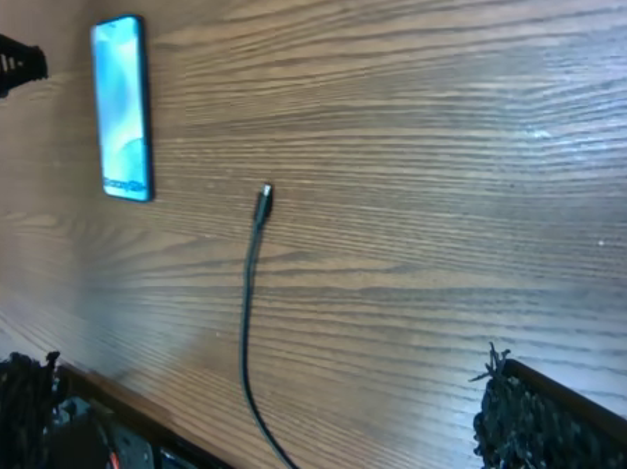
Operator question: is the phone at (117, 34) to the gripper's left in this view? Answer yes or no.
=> Yes.
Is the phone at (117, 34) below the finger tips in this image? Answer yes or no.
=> No.
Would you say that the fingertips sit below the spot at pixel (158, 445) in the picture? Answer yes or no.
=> No.
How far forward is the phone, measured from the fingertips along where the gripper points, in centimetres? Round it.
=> 35 centimeters.
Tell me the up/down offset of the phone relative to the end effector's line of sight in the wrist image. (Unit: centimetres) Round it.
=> Up by 5 centimeters.
